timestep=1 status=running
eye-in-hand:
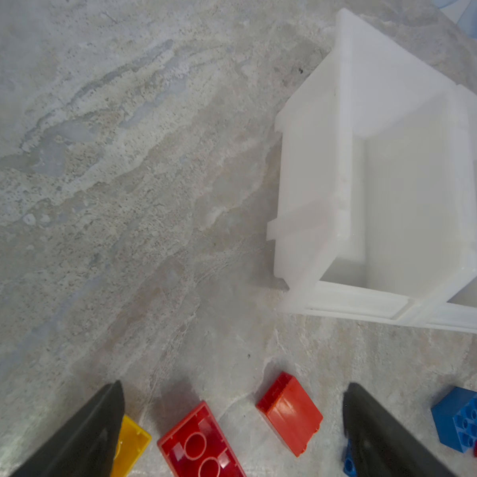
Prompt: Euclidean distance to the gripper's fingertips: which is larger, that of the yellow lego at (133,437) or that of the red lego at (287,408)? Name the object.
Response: red lego

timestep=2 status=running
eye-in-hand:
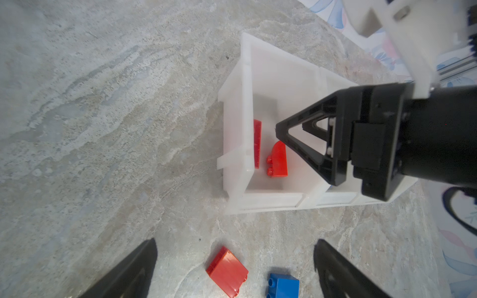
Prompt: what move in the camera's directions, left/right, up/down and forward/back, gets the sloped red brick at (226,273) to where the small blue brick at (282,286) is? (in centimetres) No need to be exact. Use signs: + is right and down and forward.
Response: [+7, +3, +3]

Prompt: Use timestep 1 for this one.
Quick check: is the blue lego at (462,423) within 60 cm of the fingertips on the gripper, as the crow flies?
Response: Yes.

